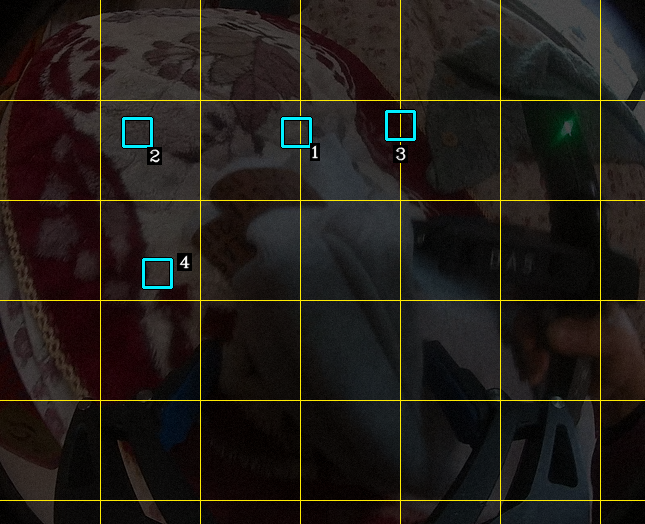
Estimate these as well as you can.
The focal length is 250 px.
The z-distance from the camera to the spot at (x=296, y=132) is 223 mm.
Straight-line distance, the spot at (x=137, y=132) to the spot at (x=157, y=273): 97 mm.
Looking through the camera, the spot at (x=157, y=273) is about 116 mm away.
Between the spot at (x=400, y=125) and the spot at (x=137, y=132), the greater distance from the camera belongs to the spot at (x=400, y=125).
